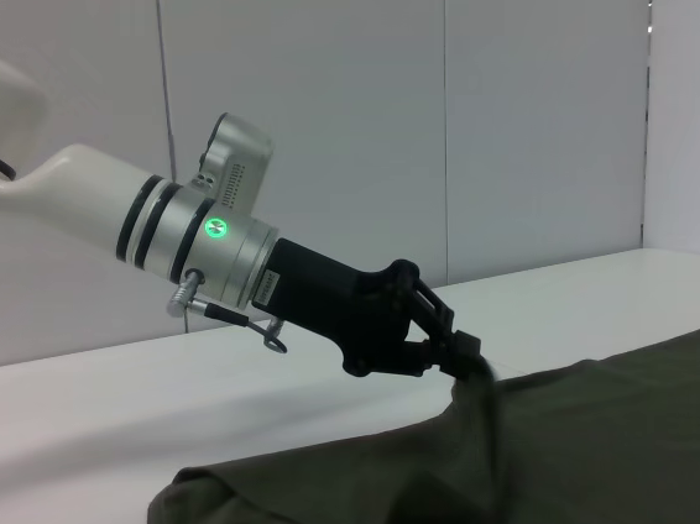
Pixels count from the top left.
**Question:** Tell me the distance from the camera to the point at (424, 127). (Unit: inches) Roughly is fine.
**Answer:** 40

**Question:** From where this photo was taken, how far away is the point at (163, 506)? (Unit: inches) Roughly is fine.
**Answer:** 18

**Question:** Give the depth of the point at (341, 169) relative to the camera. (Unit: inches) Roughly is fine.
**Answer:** 38

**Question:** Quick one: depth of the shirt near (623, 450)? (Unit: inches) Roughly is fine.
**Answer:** 20

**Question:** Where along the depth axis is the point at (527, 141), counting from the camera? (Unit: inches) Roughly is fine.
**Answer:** 44

